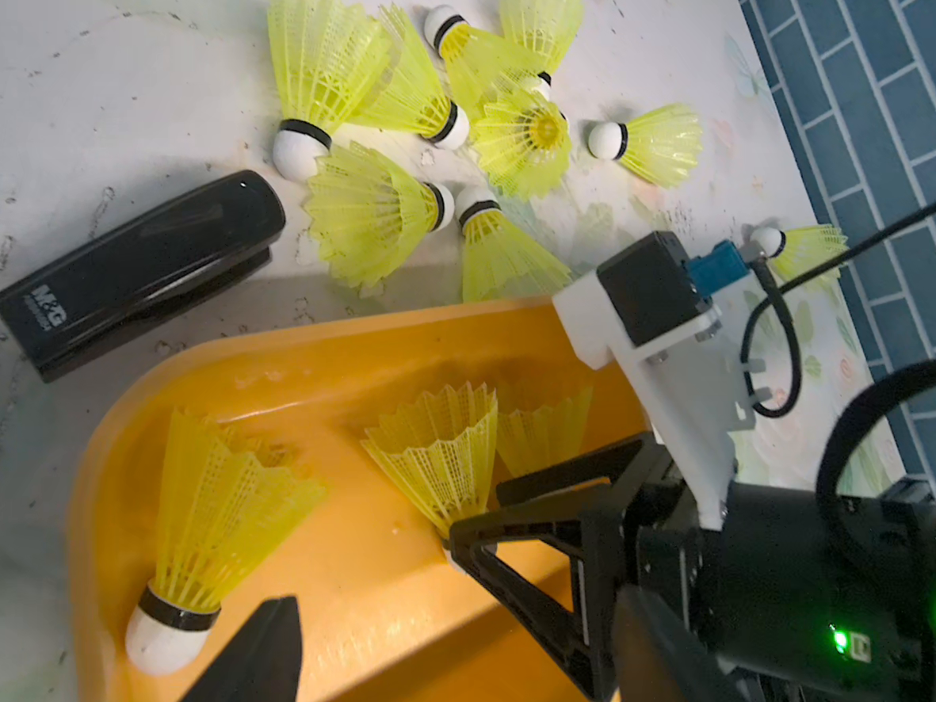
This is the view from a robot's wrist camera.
Please find the distance between the neon shuttlecock located at (x=328, y=44) and the gripper's fingertips. I need it in centimetres. Write numbers in words.
Answer: twenty-four centimetres
